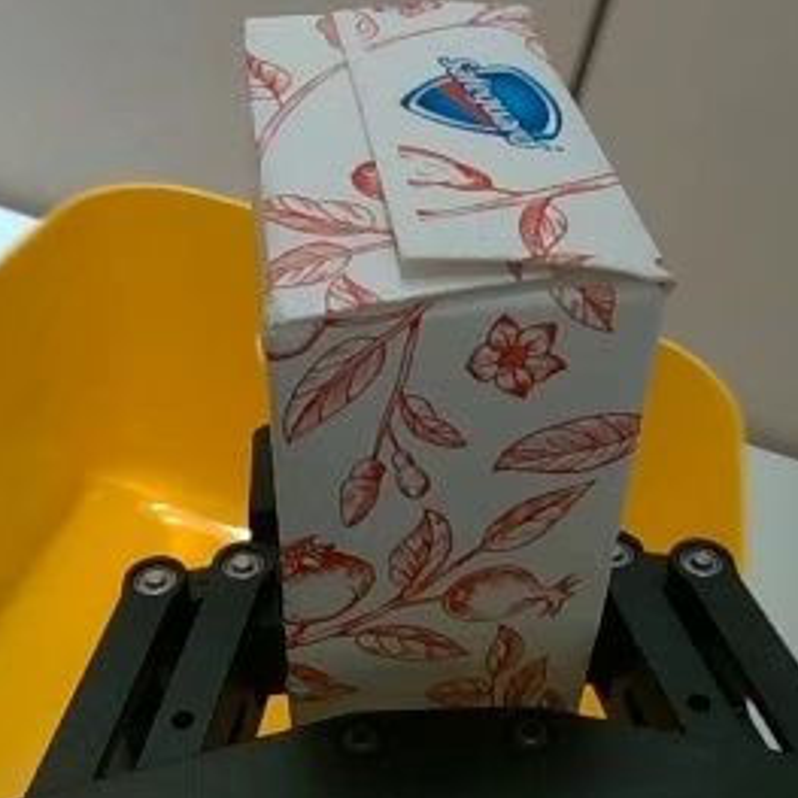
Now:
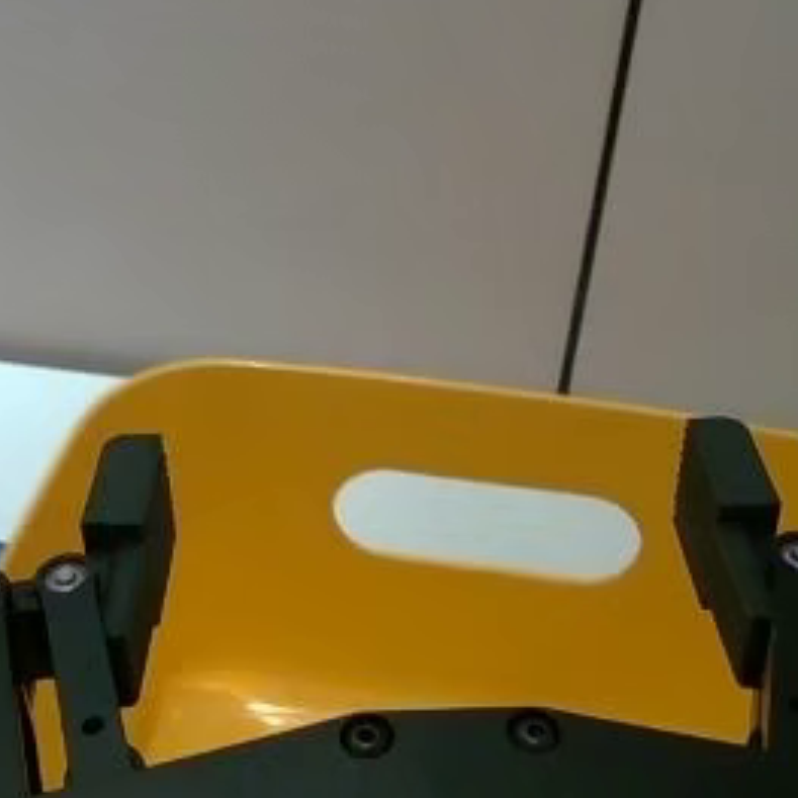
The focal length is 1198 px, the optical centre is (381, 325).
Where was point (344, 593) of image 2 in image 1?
[258, 415]
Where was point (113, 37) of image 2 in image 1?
out of view
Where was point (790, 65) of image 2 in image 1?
[743, 61]
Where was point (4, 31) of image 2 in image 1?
out of view
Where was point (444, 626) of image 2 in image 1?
hidden
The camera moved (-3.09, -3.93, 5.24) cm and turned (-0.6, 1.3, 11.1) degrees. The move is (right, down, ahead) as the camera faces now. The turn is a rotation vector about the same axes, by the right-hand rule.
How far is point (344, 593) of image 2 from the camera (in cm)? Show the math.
In image 1: (258, 415)
Lens distortion: small
With the camera's turn undone = (258, 415) rotated by (0.6, -1.3, -11.1) degrees = (249, 427)
Disparity in y = 427 - 593 = -166 px
Pixels from centre = 427 - 325 = 102 px
Depth = (focal length * move down - pixels from centre * move ahead) / disparity = (1198 * (-3.93) - 102 * 5.24) / (-166) = (-4708.14 - 534.48) / (-166) = -5242.62 / (-166) = 31.6 cm
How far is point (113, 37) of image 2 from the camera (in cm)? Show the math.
In image 1: out of view, so can't triangulate
Depth ≈ 39.7 cm
